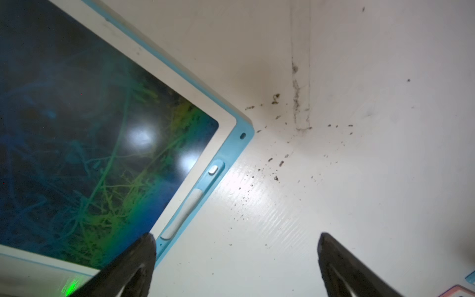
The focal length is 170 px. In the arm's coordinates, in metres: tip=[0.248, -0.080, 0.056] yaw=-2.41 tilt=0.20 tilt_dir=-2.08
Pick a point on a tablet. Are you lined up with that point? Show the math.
Tablet: at (122, 142)
Where the gripper would land: (225, 188)
Error right in the picture: about -0.067 m
Error up in the picture: about 0.044 m
Picture right, in the arm's axes = (cos(yaw), sin(yaw)) = (cos(-2.41), sin(-2.41)) = (-0.744, -0.668)
Picture up, in the arm's axes = (-sin(yaw), cos(yaw)) = (0.668, -0.744)
Move = error right * picture right + error up * picture up = -0.067 * (-0.744, -0.668) + 0.044 * (0.668, -0.744) = (0.079, 0.012) m
Target = tip + move = (0.248, -0.080) + (0.079, 0.012) = (0.327, -0.068) m
Length of the move = sqrt(0.079^2 + 0.012^2) = 0.080 m
Lined up (within 0.02 m)? 0.080 >= 0.02, so no
